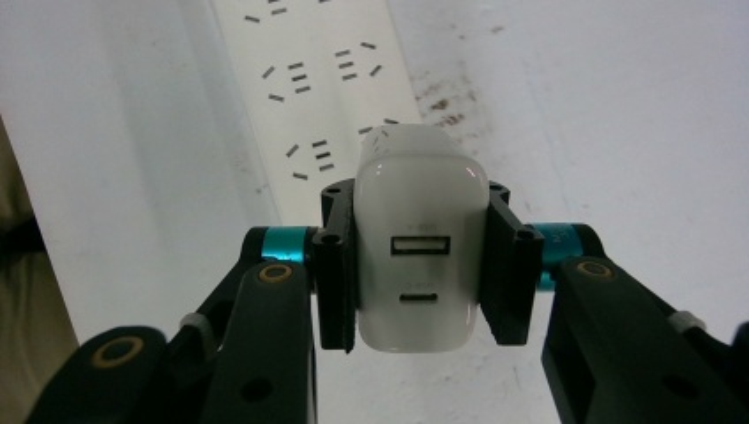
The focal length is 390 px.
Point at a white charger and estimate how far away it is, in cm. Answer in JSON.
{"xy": [423, 184], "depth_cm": 9.0}
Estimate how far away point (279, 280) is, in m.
0.071
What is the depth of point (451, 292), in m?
0.097
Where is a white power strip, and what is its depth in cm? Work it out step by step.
Position in the image: (315, 57)
Endpoints: (250, 117), (405, 69)
Size in pixels = √((405 - 250)² + (117 - 69)²) = 162 px
Real size ≈ 8.4 cm
Depth = focal length · real size / size in pixels = 390 · 8.4 / 162 = 20.2 cm
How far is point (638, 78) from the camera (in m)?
0.246
